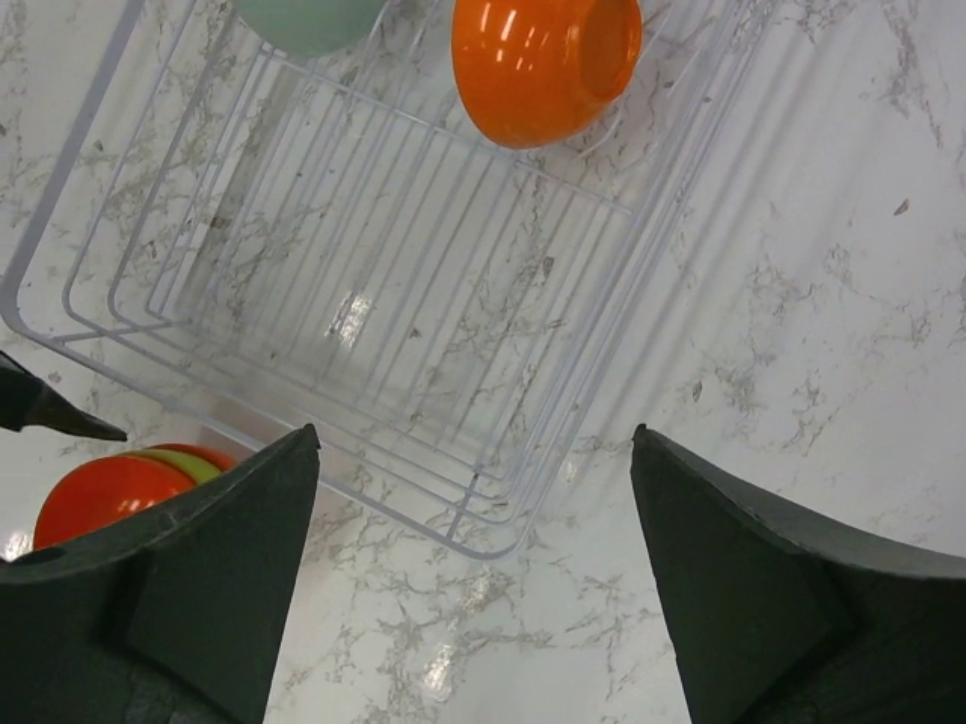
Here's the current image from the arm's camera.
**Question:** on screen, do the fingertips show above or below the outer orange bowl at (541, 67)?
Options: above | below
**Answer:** below

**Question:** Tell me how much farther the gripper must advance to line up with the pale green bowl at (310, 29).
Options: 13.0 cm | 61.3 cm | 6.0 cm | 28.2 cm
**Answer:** 28.2 cm

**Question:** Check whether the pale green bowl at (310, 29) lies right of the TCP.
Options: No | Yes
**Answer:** No

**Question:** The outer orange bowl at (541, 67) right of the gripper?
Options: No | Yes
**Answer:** Yes

